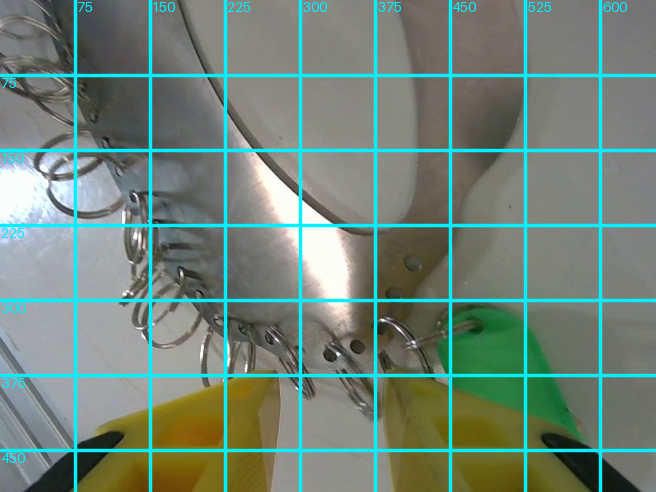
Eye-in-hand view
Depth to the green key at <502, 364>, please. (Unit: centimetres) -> 9
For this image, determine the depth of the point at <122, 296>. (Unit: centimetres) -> 15
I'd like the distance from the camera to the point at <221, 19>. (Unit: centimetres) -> 10
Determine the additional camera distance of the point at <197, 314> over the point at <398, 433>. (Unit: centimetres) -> 6
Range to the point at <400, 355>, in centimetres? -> 11
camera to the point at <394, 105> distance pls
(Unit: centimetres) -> 9
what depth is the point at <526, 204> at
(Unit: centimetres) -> 8
